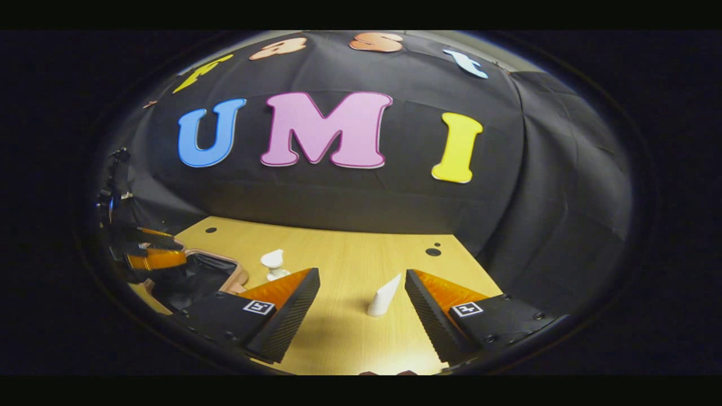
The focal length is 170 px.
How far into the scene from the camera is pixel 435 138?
441 millimetres

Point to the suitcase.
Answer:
(208, 273)

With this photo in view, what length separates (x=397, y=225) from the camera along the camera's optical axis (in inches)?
24.46

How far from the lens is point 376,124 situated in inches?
16.38

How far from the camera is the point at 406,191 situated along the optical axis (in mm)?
542

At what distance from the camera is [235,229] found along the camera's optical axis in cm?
54.2

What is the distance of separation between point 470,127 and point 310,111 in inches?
20.75

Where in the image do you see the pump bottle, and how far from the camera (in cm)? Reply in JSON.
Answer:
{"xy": [274, 264], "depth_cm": 23.7}

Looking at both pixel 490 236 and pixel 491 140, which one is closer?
pixel 491 140

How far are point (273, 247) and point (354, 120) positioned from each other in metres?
0.507

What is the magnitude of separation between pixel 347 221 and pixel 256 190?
0.345m

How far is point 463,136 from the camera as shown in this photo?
0.428 meters

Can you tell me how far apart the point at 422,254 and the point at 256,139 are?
68.8 cm

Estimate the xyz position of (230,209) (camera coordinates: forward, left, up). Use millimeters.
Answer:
(538, 536, 33)

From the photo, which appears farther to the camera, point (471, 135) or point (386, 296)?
point (471, 135)

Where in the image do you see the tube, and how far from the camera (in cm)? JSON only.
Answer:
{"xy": [383, 296], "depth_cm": 26.2}

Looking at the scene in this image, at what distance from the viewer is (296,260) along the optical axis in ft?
1.484

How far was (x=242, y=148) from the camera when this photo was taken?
39.7cm

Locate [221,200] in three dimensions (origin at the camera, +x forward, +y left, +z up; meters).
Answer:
(0.507, 0.577, 0.075)

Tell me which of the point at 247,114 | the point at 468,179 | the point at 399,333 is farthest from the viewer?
the point at 468,179
